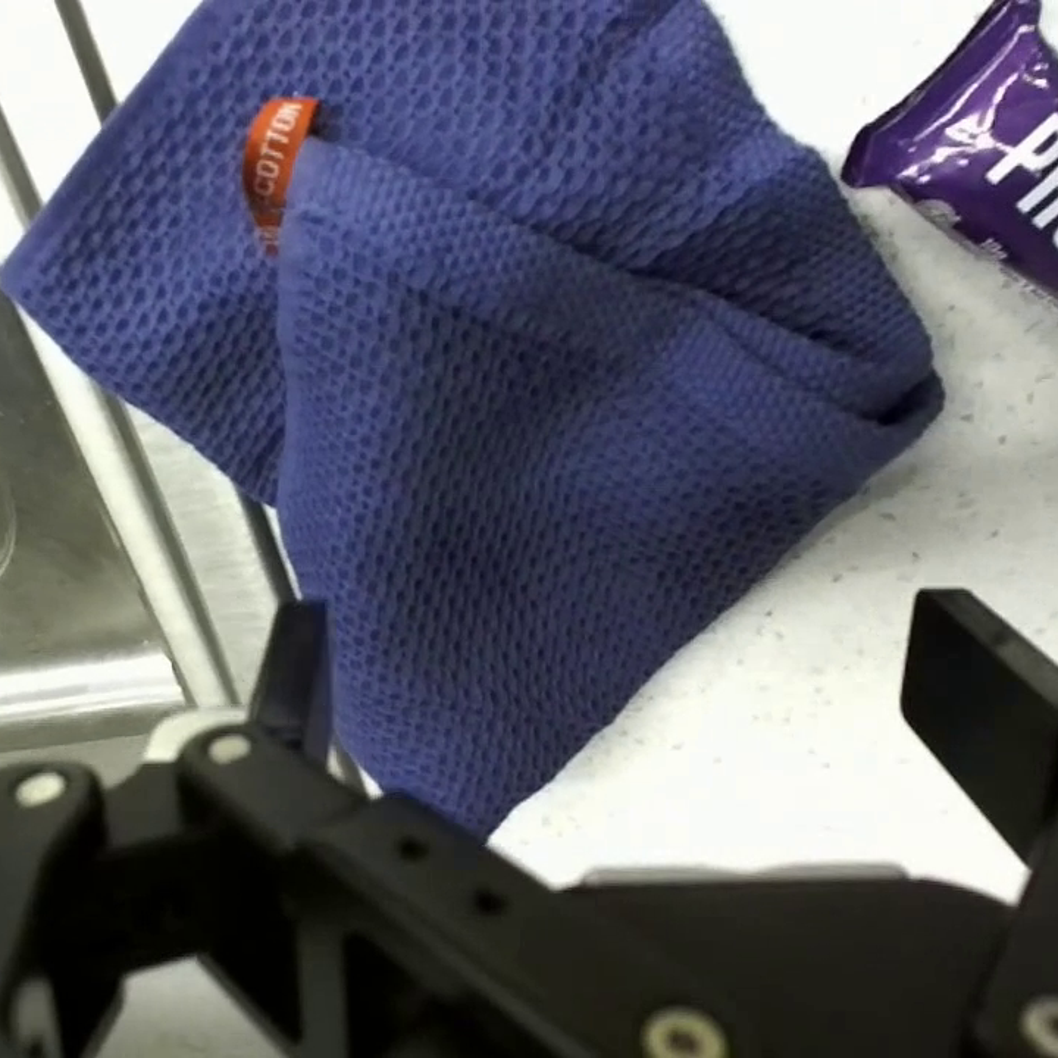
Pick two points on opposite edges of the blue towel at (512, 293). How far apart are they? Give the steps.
Physical size ≈ 16.2 cm
Edges: (246, 491), (760, 109)
Size in the image = sqrt((760 - 246)^2 + (491 - 109)^2) = 640 px
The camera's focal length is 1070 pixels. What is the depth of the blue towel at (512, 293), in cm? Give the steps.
Distance from the camera = focal length * physical size / size in the image = 1070 * 16.2 / 640 = 27.1 cm
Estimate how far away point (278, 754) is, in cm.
11.1
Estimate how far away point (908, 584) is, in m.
0.304
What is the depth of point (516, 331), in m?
0.246
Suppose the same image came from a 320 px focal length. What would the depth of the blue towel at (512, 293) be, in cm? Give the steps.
Distance from the camera = focal length * physical size / size in the image = 320 * 16.2 / 640 = 8.1 cm
